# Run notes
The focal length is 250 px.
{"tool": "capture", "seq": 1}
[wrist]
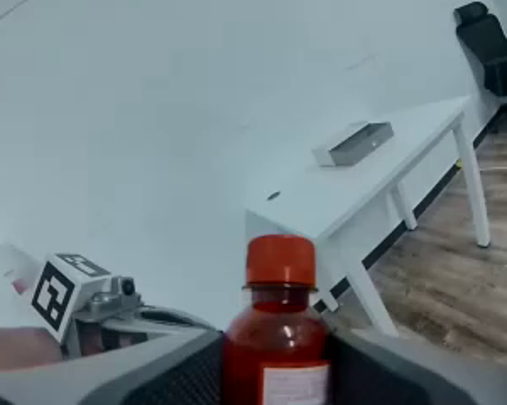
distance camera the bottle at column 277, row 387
around 8.6 cm

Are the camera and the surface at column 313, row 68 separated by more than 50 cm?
yes

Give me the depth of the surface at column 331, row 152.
around 91.8 cm

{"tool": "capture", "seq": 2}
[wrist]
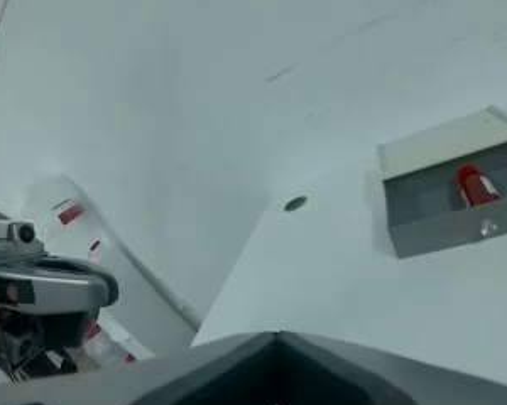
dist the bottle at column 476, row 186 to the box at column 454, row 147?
around 9.2 cm

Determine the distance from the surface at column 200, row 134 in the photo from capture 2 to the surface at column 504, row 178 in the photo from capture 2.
around 74.2 cm

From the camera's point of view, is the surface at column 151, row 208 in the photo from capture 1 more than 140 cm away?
no

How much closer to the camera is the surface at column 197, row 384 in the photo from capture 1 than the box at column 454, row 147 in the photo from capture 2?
23.8 cm

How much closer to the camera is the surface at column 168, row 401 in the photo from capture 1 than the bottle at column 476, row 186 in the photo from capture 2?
19.4 cm

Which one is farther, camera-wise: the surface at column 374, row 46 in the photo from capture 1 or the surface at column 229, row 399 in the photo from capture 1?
the surface at column 374, row 46 in the photo from capture 1

